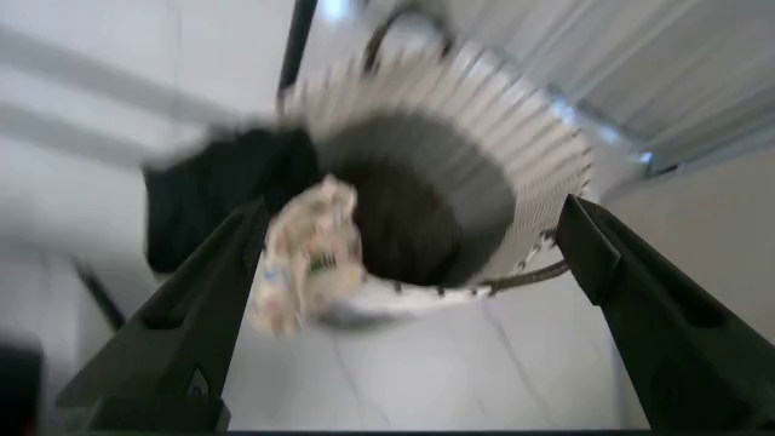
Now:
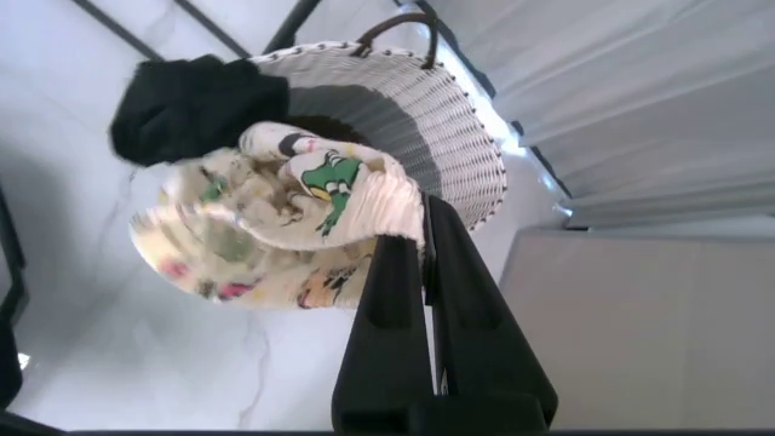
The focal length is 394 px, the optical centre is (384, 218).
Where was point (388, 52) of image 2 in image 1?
[398, 55]
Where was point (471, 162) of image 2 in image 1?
[534, 139]
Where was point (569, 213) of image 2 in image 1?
[647, 159]
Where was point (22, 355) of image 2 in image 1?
out of view
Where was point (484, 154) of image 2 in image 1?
[546, 124]
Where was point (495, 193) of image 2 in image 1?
[576, 161]
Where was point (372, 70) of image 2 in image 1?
[389, 83]
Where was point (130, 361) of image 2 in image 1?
out of view
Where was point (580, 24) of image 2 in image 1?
out of view
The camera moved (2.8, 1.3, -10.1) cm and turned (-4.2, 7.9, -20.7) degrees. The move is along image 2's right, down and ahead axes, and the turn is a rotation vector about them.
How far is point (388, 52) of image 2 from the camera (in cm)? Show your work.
Same point in image 1: (398, 55)
Lens distortion: small
Corrected for the turn = (398, 55) rotated by (4.2, -7.9, 20.7) degrees = (408, 28)
Disparity in y = 28 - 52 = -24 px
Pixels from centre = 28 - 218 = -190 px
Depth = (focal length * move down - pixels from centre * move ahead) / disparity = (394 * 1.3 - (-190) * (-10.1)) / (-24) = (512.2 - 1919) / (-24) = -1406.8 / (-24) = 58.6 cm
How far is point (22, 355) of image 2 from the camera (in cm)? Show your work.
Same point in image 1: out of view, so can't triangulate
Depth ~ 66.3 cm
